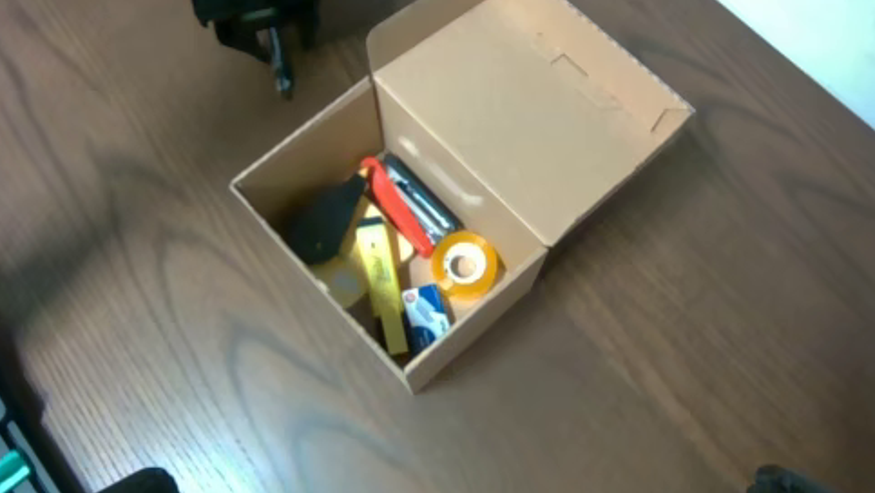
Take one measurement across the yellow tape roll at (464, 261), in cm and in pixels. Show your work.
Physical span ≈ 5.5 cm
Opposite edges: (441, 289), (487, 243)
Span in pixels = √((487 − 441)² + (289 − 243)²) = 65 px
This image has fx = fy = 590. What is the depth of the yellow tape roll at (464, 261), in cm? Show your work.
Distance from the camera = focal length × physical span ÷ span in pixels = 590 × 5.5 ÷ 65 = 49.9 cm
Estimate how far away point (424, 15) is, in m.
0.439
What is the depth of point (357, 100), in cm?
44.7
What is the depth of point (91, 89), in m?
0.560
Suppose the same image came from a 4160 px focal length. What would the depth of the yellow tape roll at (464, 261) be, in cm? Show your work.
Distance from the camera = focal length × physical span ÷ span in pixels = 4160 × 5.5 ÷ 65 = 352.0 cm
